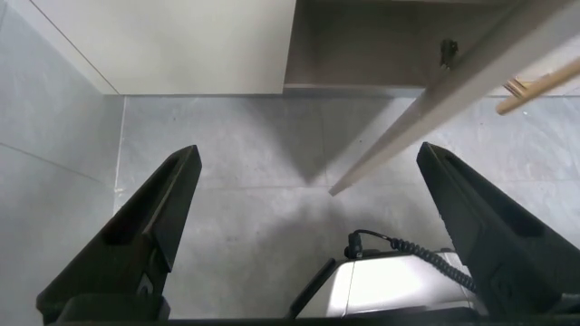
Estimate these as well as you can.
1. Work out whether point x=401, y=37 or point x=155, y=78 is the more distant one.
point x=401, y=37
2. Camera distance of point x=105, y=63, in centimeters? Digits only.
60.6
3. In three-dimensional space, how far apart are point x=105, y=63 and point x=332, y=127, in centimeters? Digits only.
57.7
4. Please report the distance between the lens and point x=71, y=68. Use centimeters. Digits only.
59.5
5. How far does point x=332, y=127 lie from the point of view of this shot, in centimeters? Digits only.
87.3
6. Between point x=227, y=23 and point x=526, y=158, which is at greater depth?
point x=526, y=158
